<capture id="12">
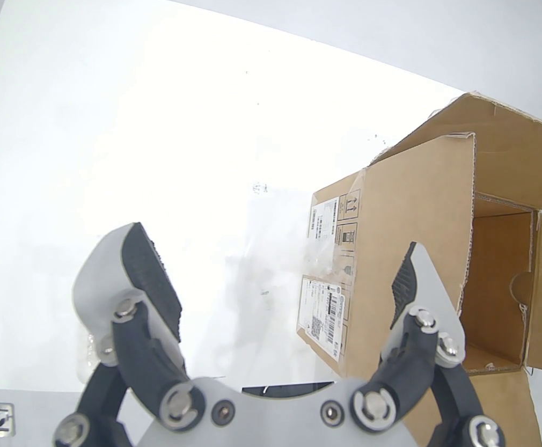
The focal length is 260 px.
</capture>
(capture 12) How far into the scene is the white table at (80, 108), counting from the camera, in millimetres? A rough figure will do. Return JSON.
{"answer_mm": 363}

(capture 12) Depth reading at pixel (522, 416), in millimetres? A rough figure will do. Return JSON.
{"answer_mm": 277}

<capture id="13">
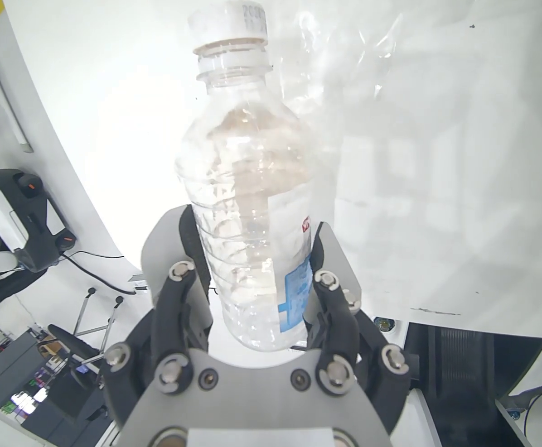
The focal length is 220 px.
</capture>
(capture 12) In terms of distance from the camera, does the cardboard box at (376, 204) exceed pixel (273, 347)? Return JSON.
{"answer": false}

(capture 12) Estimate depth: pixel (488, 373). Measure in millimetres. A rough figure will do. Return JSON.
{"answer_mm": 303}

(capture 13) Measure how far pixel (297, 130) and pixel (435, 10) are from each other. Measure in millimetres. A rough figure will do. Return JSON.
{"answer_mm": 89}

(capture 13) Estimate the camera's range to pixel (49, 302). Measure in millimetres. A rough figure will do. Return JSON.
{"answer_mm": 2141}

